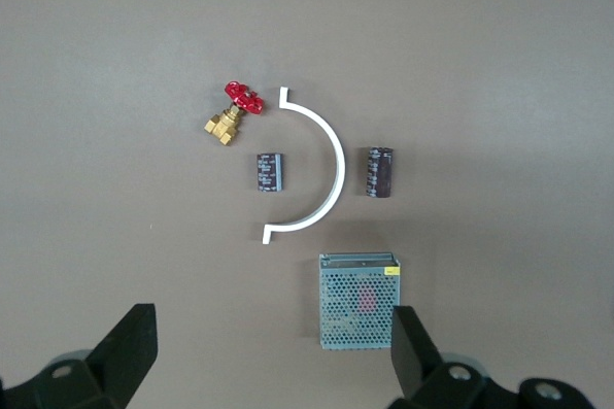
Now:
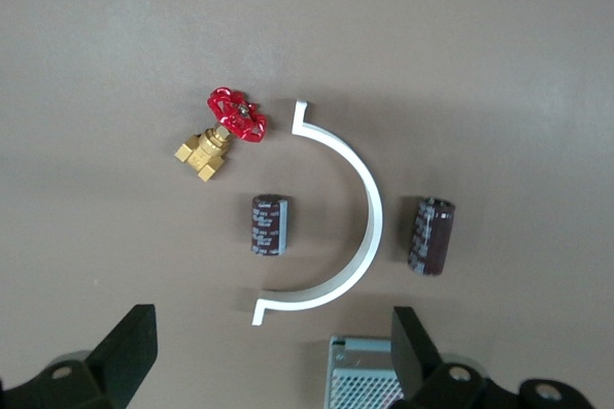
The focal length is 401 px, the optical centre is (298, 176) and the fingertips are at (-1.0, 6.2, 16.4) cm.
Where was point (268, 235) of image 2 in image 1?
[269, 176]
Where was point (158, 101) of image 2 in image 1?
[189, 96]
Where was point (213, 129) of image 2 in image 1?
[228, 109]
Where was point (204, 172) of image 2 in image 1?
[224, 138]
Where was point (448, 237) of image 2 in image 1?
[390, 170]
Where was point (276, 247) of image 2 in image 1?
[275, 185]
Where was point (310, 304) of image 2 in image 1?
[302, 225]
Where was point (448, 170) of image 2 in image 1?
[388, 128]
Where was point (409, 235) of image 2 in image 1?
[366, 174]
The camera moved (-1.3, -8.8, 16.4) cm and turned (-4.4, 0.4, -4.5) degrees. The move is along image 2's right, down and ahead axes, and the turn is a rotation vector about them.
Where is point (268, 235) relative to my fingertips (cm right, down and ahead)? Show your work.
In image 1: (269, 176)
Lens distortion: small
Without the rotation = (269, 176) rotated by (4.4, -0.4, 4.5) degrees = (267, 143)
Parallax in y = 143 - 235 = -92 px
Pixels from centre = 143 - 176 = -33 px
Depth = (focal length · move down - pixels from centre · move ahead) / parallax = (401 · (-8.8) - (-33) · 16.4) / (-92) = (-3528.8 - (-541.2)) / (-92) = -2987.6 / (-92) = 32.5 cm
Right of the camera = (x - centre x) · depth / focal length = (268 - 298) · 32.5 / 401 = -2.4 cm
Down from the camera = (y - centre y) · depth / focal length = (235 - 176) · 32.5 / 401 = 4.8 cm
From the fingertips = (right, down, depth) - fingertips = (-2.4, 4.8, 32.5) - (-1.0, 6.2, 16.4) = (-1.4, -1.4, 16.1) cm
Between the fingers? no
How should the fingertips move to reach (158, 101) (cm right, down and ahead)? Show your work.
In image 1: (189, 96)
Lens distortion: small
Without the rotation = (189, 96) rotated by (4.4, -0.4, 4.5) degrees = (192, 55)
Parallax in y = 55 - 101 = -46 px
Pixels from centre = 55 - 176 = -121 px
Depth = (focal length · move down - pixels from centre · move ahead) / parallax = (401 · (-8.8) - (-121) · 16.4) / (-46) = (-3528.8 - (-1984.4)) / (-46) = -1544.4 / (-46) = 33.6 cm
Right of the camera = (x - centre x) · depth / focal length = (158 - 298) · 33.6 / 401 = -11.7 cm
Down from the camera = (y - centre y) · depth / focal length = (101 - 176) · 33.6 / 401 = -6.3 cm
From the fingertips = (right, down, depth) - fingertips = (-11.7, -6.3, 33.6) - (-1.0, 6.2, 16.4) = (-10.7, -12.5, 17.2) cm
Between the fingers? no
